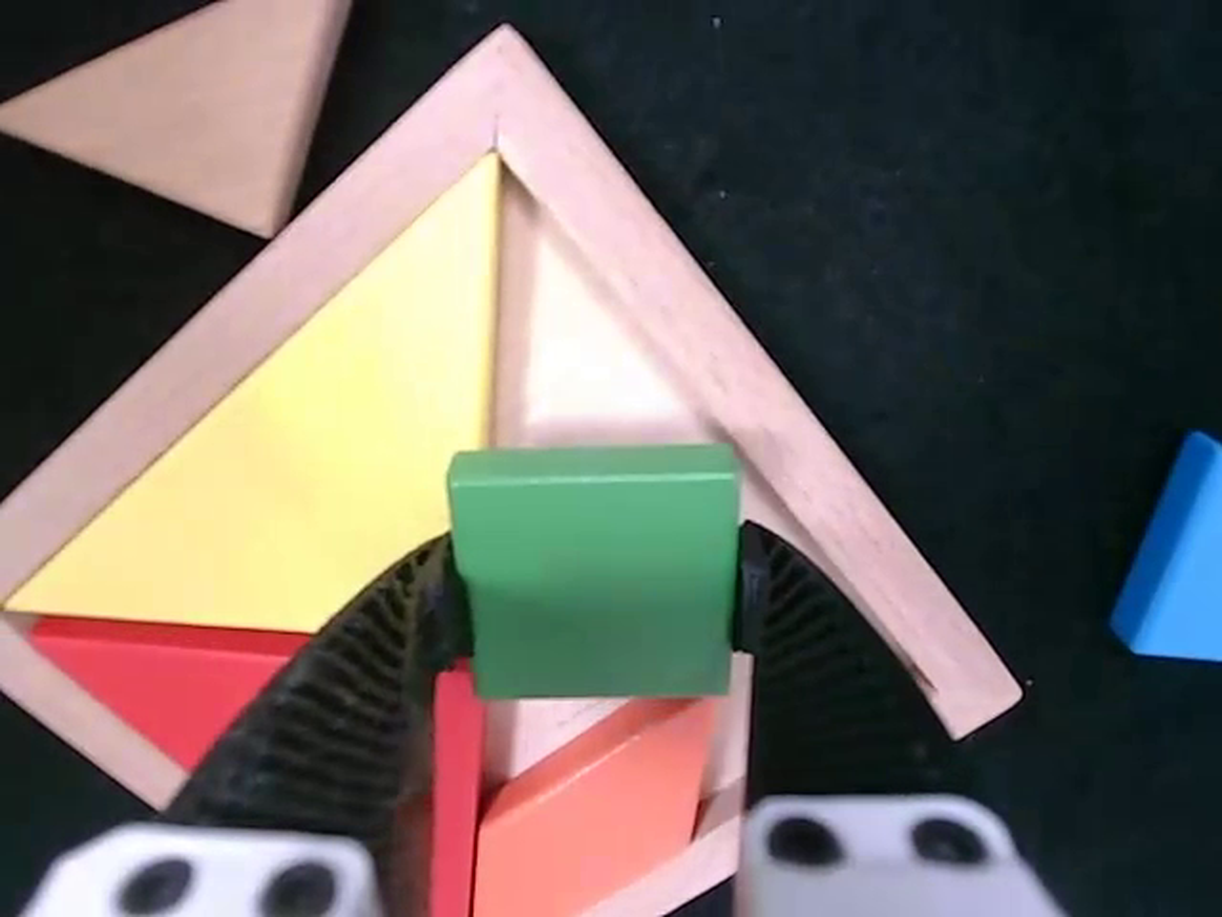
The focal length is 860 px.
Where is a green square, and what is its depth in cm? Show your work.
Pixel: (594, 505)
Edge pixels: (461, 578), (767, 568)
Size in the image = √((767 - 461)² + (578 - 568)²) = 306 px
Real size ≈ 4.1 cm
Distance from the camera = focal length × real size / size in the image = 860 × 4.1 / 306 = 11.5 cm
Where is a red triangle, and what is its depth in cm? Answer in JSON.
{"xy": [134, 677], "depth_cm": 13.3}
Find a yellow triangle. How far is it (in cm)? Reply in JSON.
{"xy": [327, 461], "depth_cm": 12.3}
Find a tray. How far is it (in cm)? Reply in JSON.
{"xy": [774, 449], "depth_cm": 12.4}
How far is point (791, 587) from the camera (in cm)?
11.2
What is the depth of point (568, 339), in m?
0.119
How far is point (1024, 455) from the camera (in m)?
0.128
